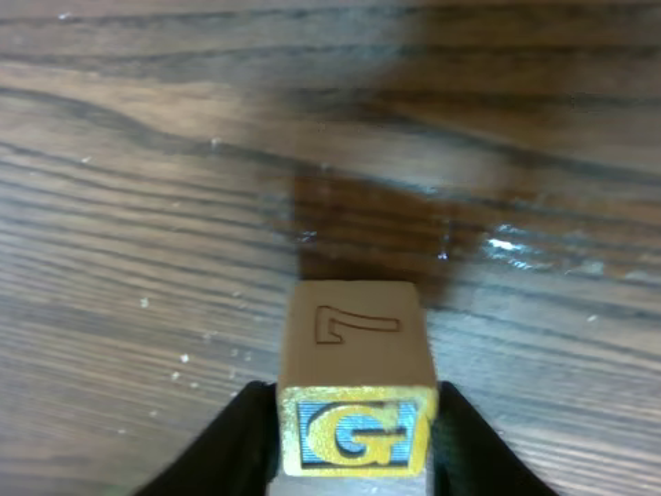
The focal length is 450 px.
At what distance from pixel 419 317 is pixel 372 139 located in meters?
0.04

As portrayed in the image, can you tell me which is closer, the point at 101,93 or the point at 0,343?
the point at 101,93

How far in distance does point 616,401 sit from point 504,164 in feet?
0.23

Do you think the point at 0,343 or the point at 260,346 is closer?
the point at 260,346

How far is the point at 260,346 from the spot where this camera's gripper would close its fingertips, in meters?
0.04

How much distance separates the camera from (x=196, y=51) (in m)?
0.09

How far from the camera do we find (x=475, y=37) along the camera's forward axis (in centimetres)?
7.5

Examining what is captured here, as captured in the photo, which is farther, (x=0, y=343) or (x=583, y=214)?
(x=0, y=343)

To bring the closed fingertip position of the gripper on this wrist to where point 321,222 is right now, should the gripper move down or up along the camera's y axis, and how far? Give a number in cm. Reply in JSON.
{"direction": "up", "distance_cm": 4.0}

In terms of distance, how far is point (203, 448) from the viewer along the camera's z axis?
0.213 ft

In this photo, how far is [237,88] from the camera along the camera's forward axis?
8.9 centimetres

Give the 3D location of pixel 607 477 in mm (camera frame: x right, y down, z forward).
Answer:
(80, 66, 126)

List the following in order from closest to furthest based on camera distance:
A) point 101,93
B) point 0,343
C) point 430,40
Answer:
point 430,40
point 101,93
point 0,343

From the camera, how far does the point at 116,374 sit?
15.3 centimetres

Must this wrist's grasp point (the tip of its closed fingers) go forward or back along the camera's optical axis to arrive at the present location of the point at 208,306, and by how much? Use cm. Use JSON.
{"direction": "forward", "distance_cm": 3.0}

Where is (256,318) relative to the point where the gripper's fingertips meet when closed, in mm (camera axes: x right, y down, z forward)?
(-21, -15, 28)

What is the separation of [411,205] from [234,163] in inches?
1.55

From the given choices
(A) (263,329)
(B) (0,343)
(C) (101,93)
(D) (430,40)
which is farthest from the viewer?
(B) (0,343)

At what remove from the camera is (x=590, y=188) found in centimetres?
8.3

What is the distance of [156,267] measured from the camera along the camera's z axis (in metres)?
0.12

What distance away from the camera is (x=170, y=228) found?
4.43 inches

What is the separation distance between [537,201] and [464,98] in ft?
0.08

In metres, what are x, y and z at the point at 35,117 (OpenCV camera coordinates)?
(-0.068, -0.030, 0.104)

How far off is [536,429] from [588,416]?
0.046 feet

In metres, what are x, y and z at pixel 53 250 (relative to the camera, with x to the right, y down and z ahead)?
(-0.078, 0.001, 0.127)

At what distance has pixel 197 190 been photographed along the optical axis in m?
0.10

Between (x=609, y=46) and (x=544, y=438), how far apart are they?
4.00 inches
